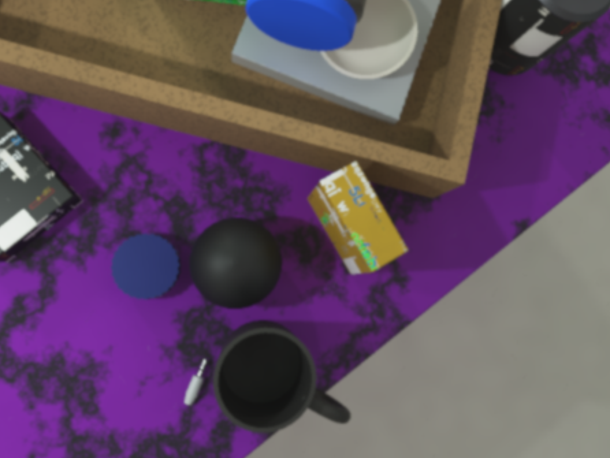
distance from the ball at column 235, row 263 to the can at column 551, row 0 is roughly 28 centimetres
By my estimate, the mug at column 270, row 379 is 49 centimetres from the camera.
From the viewpoint of this photo, pixel column 287, row 152 is 48 centimetres away.
The camera depth at the can at column 551, row 0 is 41 centimetres.
The direct distance between the bowl at column 378, row 36 and the mug at column 270, row 379 works out to 28 centimetres.
